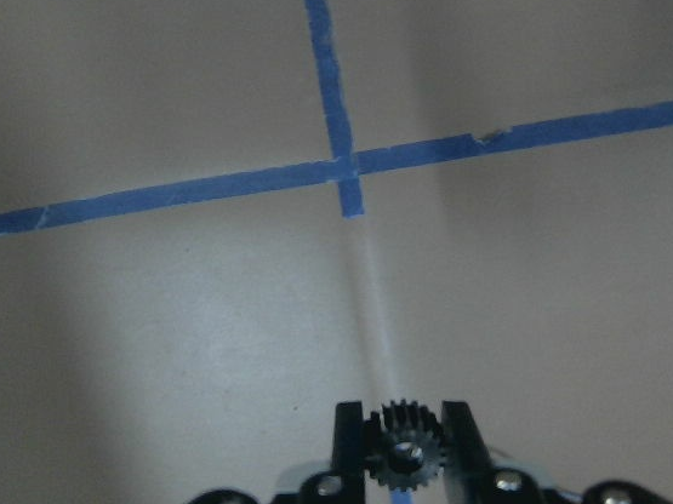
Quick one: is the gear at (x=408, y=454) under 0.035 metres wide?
Yes.
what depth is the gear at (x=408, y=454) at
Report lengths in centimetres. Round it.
14
